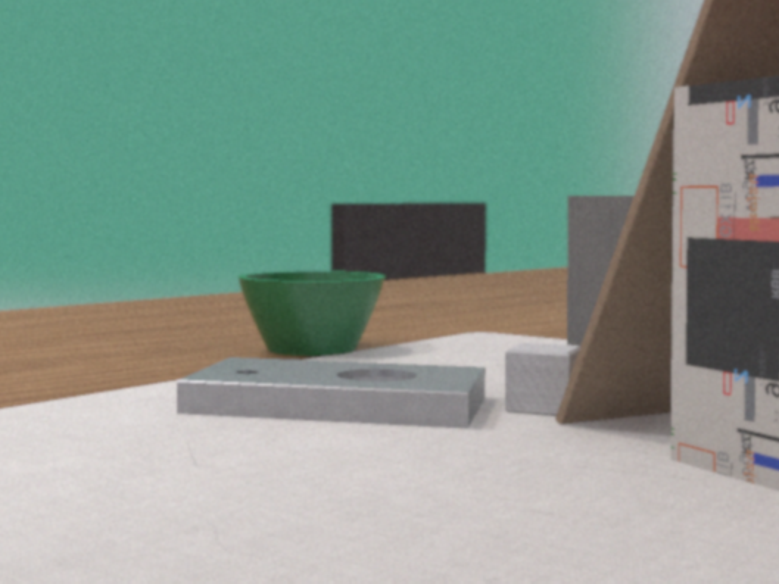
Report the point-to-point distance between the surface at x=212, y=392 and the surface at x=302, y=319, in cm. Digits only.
17.3

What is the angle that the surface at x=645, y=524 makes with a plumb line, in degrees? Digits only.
90

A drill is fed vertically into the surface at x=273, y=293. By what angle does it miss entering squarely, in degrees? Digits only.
73

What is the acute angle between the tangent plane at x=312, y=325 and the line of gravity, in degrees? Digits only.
24

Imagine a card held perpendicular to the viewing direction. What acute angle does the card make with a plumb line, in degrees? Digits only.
5

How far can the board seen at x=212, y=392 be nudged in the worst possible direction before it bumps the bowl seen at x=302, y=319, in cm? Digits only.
9.7

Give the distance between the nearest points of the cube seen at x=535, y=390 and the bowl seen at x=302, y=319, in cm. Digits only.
15.3

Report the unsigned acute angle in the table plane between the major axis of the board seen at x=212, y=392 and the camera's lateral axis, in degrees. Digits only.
10

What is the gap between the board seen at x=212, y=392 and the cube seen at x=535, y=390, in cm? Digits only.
1.2

